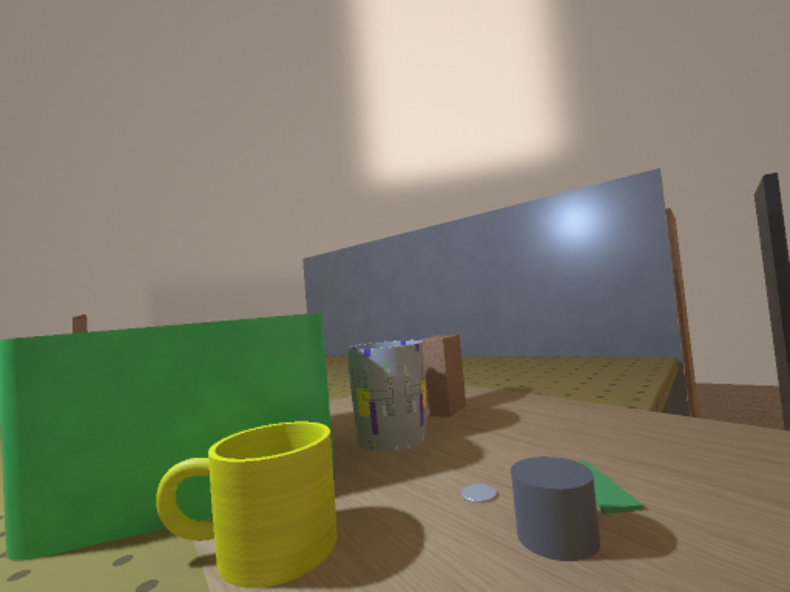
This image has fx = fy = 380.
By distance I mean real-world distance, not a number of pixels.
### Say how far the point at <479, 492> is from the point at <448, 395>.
8.1 inches

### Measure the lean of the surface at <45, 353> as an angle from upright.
0 deg

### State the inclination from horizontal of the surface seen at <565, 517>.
90 deg

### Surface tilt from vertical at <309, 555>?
2 deg

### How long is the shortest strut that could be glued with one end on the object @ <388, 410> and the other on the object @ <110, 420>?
1.3 inches

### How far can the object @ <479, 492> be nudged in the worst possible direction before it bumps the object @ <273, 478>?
3.6 inches

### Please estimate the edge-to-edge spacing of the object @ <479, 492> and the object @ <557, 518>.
1.2 inches

